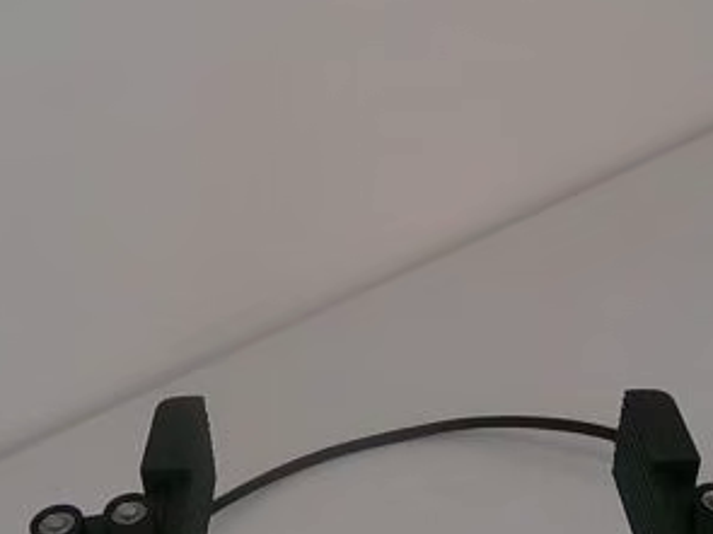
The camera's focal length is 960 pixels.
Between pixel (528,440) and pixel (600,312), the one more in the foreground is pixel (528,440).
Between pixel (487,467) and pixel (559,18), the one more in the foreground is pixel (487,467).
Between pixel (557,42) and pixel (254,51), the one more in the foreground is pixel (254,51).
Pixel (119,51) and pixel (557,42) are 249 millimetres apart.
The camera sees pixel (119,51) at a depth of 411 millimetres.
